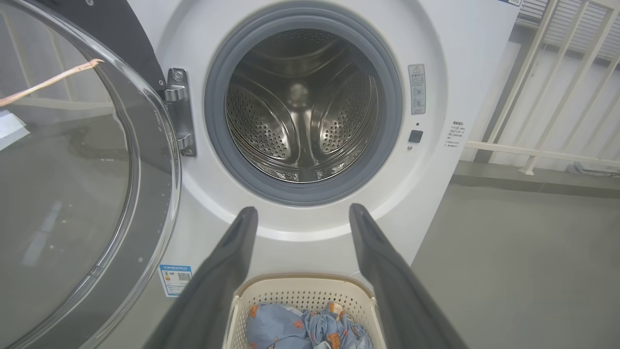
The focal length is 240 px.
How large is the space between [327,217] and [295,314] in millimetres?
220

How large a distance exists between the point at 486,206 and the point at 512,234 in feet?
0.661

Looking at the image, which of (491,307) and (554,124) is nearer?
(491,307)

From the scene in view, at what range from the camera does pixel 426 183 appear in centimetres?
45.4

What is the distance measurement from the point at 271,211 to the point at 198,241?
158 millimetres

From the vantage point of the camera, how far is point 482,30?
33.3cm

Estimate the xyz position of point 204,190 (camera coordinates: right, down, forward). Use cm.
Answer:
(-19.1, 4.0, 43.7)

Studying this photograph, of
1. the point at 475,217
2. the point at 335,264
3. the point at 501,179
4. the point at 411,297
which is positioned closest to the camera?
the point at 411,297

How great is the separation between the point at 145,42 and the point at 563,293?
120.6 centimetres

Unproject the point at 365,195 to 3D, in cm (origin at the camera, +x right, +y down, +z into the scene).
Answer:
(11.3, 5.2, 47.8)

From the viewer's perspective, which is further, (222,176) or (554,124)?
(554,124)

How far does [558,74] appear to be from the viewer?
1.048 meters

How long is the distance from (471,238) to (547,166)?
80.6 centimetres

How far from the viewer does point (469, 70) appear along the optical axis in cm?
36.1

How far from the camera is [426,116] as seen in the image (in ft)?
1.343

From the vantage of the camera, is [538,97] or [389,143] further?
[538,97]

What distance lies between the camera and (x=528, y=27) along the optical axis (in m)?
1.034

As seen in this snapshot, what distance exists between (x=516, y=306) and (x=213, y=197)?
87.2 cm

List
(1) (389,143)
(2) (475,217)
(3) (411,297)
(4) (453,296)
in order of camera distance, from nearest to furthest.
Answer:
(3) (411,297)
(1) (389,143)
(4) (453,296)
(2) (475,217)

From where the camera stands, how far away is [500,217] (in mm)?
1054

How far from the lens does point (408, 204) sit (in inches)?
18.65

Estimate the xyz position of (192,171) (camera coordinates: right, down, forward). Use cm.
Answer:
(-20.4, 0.4, 41.7)

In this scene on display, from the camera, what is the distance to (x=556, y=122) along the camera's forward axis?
1.126 meters
